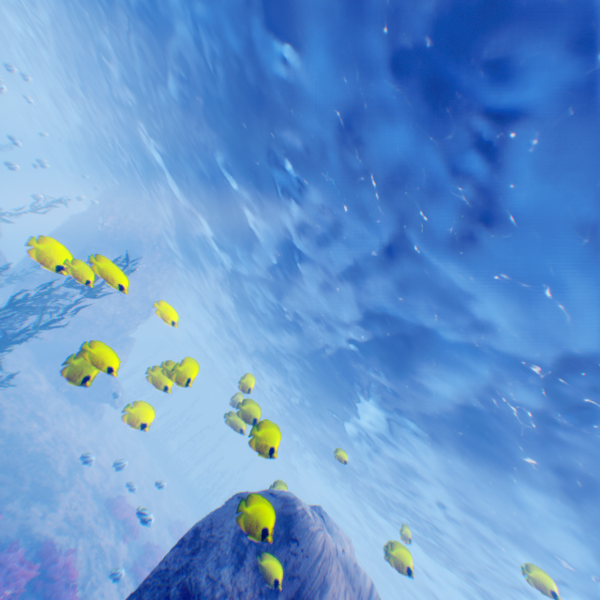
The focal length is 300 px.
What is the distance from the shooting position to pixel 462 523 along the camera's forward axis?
1571 cm

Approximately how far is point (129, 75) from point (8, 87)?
47724mm

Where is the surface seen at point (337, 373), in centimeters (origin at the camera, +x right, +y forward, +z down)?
(209, 1653, 406)

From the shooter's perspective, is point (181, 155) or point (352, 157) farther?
point (181, 155)

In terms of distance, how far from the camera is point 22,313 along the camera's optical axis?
11.8m

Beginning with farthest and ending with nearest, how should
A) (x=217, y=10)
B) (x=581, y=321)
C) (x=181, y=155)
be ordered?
(x=181, y=155) → (x=217, y=10) → (x=581, y=321)

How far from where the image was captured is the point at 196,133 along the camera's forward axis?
13.3 metres

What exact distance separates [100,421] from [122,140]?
22572 millimetres

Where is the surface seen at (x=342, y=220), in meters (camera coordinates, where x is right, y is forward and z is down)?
(1.39, 9.80, -2.59)

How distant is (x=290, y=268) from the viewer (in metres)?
14.0

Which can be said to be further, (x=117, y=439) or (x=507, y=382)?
(x=117, y=439)

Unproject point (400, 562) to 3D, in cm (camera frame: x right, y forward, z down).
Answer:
(193, 573, 501)

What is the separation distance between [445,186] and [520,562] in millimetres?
17365

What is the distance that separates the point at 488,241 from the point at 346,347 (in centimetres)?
850

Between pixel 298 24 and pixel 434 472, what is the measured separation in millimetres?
18271

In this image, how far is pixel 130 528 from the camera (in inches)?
640

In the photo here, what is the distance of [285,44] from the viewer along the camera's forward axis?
7.77 metres

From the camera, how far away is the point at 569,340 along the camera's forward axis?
677 cm

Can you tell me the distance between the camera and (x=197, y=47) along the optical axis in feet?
33.5

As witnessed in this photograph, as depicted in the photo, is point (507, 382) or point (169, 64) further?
point (169, 64)

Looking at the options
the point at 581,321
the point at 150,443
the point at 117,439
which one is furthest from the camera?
the point at 150,443

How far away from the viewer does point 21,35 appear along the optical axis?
957 inches

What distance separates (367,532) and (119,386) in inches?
1255
